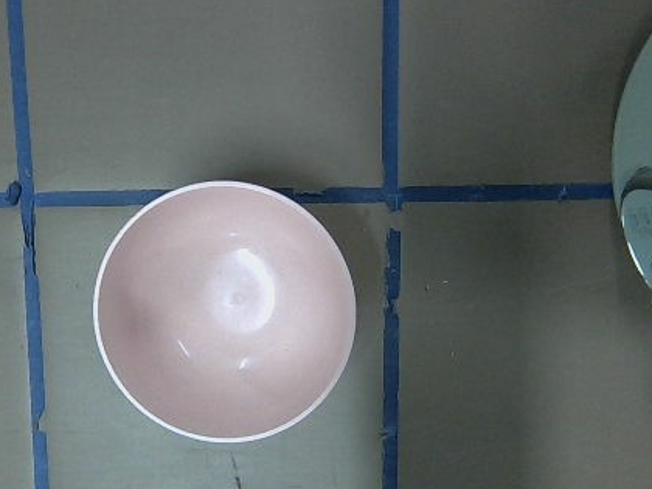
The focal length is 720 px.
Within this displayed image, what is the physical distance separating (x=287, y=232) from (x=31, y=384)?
0.209 metres

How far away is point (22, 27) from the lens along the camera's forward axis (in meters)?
0.455

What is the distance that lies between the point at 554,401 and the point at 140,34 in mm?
354

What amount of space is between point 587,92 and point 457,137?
0.082 meters

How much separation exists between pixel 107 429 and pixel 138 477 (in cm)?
4.0

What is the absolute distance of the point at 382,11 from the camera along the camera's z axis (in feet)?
1.490

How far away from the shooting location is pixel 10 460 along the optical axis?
18.79 inches

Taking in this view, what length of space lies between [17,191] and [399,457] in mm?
308

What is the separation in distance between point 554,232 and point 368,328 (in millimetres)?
131

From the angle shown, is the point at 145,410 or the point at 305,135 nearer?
the point at 145,410

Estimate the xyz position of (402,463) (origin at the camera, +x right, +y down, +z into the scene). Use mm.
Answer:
(51, 146, 475)

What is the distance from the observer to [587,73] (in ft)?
1.498

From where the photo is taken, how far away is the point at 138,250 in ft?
1.388

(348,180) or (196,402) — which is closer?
(196,402)

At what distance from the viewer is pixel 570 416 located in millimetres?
472

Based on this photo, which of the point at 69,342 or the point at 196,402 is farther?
the point at 69,342

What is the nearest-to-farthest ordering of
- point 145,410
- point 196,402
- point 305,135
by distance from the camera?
point 145,410 → point 196,402 → point 305,135

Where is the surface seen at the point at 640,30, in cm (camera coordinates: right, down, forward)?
(18.8, -12.8, 45.5)

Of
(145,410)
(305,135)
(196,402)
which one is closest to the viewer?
(145,410)

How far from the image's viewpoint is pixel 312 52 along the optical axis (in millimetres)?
456

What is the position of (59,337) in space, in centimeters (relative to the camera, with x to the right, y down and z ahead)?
(-18.0, 6.3, 47.1)

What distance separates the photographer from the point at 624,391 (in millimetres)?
471

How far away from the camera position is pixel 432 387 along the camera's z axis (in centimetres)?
47.1
